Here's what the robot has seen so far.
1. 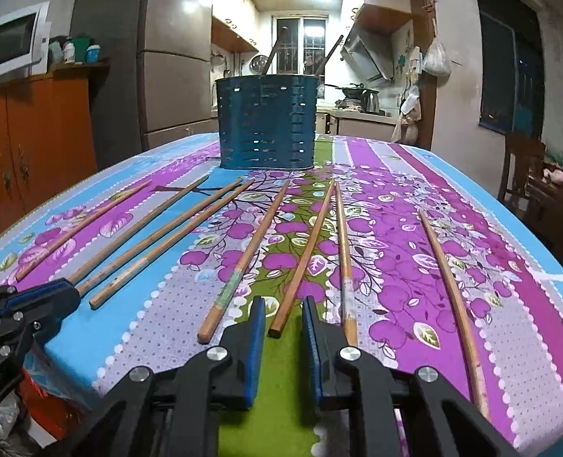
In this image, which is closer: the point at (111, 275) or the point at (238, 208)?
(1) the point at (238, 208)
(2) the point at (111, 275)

2

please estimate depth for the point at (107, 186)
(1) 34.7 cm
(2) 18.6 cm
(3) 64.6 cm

1

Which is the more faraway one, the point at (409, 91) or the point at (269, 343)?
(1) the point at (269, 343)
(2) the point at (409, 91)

2

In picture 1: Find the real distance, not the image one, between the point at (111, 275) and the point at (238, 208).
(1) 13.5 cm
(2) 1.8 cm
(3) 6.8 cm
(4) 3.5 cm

1

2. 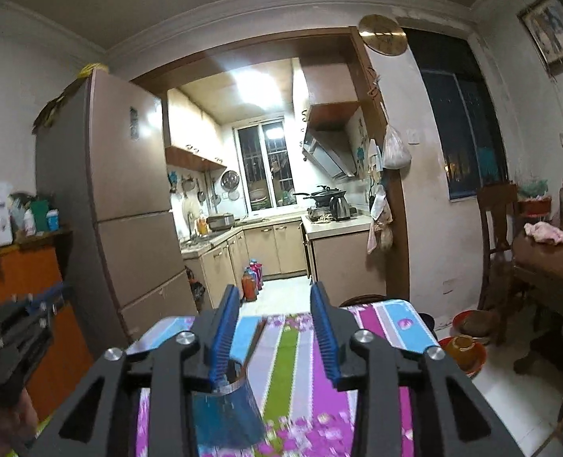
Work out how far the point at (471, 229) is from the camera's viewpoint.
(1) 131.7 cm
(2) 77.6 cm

1

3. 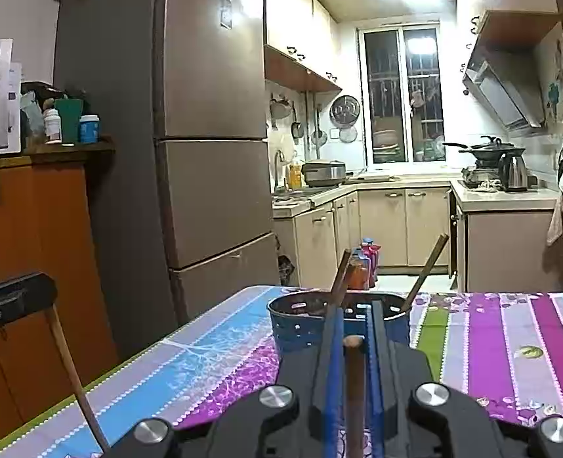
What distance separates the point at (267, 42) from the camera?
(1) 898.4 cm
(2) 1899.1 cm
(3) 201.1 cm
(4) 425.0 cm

3

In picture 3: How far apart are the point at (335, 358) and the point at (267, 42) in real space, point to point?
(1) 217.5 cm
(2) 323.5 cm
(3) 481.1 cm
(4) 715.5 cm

1

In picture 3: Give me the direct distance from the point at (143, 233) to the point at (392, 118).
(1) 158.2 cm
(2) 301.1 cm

2

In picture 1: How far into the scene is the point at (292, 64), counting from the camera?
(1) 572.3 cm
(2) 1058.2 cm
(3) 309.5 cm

3

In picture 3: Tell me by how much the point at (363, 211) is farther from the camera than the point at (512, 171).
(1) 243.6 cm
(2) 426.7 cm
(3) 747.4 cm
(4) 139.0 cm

4

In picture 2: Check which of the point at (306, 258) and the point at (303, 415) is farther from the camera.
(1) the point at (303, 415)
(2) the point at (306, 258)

2

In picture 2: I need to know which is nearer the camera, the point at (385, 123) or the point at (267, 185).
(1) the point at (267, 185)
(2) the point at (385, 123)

2

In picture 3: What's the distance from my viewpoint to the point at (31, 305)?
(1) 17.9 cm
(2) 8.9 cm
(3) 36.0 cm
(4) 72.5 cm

1

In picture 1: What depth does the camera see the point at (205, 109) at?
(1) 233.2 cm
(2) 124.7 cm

2

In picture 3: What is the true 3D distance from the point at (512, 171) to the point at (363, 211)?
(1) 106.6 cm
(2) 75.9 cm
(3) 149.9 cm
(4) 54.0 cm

3

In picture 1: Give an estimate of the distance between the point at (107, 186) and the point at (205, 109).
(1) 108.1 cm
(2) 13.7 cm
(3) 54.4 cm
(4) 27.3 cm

1

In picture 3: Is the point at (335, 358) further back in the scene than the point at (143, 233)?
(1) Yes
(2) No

2

